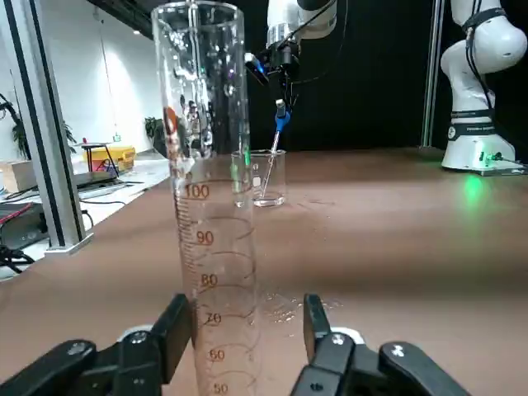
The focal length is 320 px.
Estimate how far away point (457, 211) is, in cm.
63.4
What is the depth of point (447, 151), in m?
1.024
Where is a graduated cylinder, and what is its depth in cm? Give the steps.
Position in the image: (210, 206)
Endpoints: (174, 202), (254, 194)
Apparent size = sqrt((254 - 174)^2 + (202 - 194)^2) = 80 px
Physical size ≈ 3.1 cm
Depth = focal length * physical size / apparent size = 320 * 3.1 / 80 = 12.4 cm
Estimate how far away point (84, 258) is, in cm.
49.6
